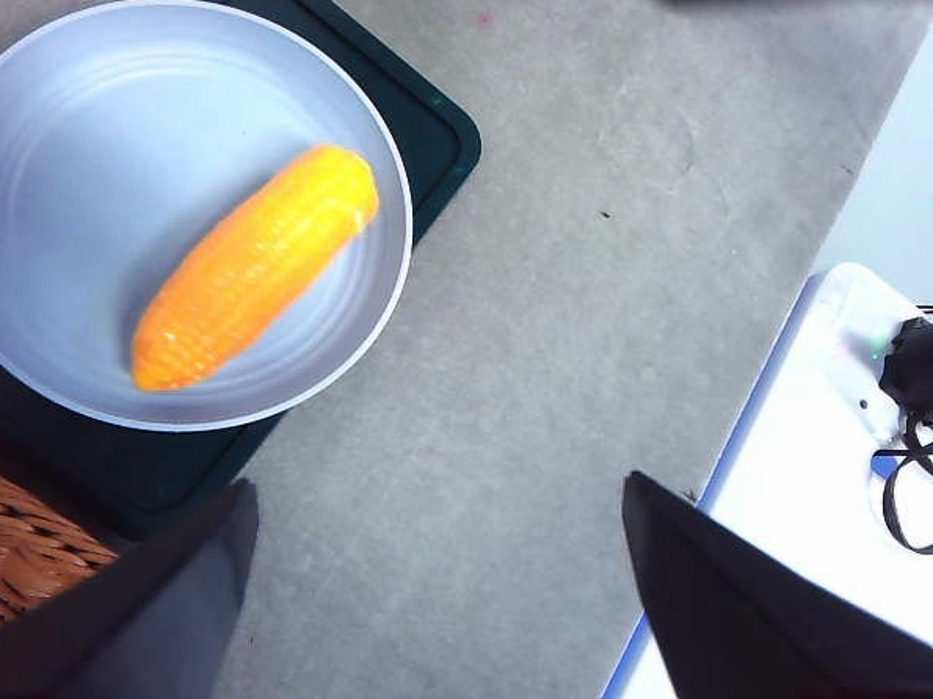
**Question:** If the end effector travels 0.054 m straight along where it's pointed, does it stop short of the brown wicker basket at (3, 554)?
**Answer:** yes

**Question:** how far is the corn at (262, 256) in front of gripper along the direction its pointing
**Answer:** 19.2 cm

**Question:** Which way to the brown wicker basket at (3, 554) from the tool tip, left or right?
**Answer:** left

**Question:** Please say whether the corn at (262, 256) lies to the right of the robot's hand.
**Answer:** no

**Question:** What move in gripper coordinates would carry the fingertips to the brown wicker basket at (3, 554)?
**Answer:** left: 16.1 cm / down: 9.9 cm / forward: 11.0 cm

